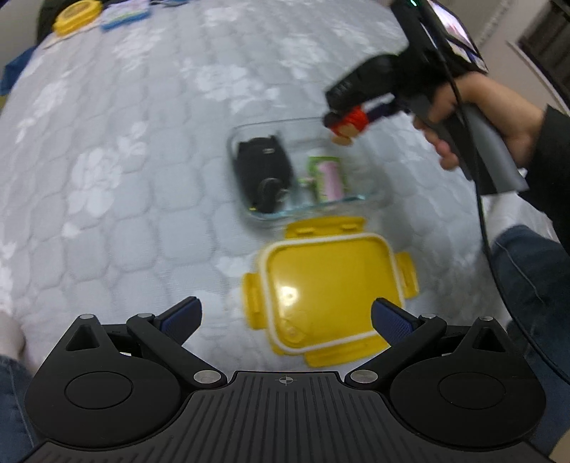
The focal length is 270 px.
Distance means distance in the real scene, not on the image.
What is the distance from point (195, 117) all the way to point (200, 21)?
0.415 meters

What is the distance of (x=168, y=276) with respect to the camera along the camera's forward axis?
0.306 m

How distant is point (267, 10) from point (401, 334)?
0.900m

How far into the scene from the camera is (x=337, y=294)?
0.337 m

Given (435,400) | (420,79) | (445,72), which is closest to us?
(435,400)

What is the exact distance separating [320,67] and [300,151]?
0.892 ft

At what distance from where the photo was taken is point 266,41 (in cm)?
53.3

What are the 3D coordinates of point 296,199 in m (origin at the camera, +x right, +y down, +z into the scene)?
(0.022, -0.045, 0.377)

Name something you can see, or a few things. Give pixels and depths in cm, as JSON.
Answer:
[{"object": "black plush toy", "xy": [262, 167], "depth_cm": 31.7}, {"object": "yellow lid", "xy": [329, 282], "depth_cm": 34.0}, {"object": "figurine", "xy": [351, 123], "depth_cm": 29.9}, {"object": "quilted bed", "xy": [124, 142], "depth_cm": 36.2}]

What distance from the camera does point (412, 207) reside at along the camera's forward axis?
1.377 feet

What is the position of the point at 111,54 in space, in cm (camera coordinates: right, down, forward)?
(-41.4, -43.2, 44.0)

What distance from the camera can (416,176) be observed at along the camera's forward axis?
0.450 m

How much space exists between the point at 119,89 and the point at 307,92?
0.381m

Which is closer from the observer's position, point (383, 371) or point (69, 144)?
point (383, 371)

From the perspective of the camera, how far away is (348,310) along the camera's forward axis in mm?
330

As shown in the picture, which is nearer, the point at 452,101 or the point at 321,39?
the point at 452,101

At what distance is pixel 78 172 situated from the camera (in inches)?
12.86

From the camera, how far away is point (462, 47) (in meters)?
0.138
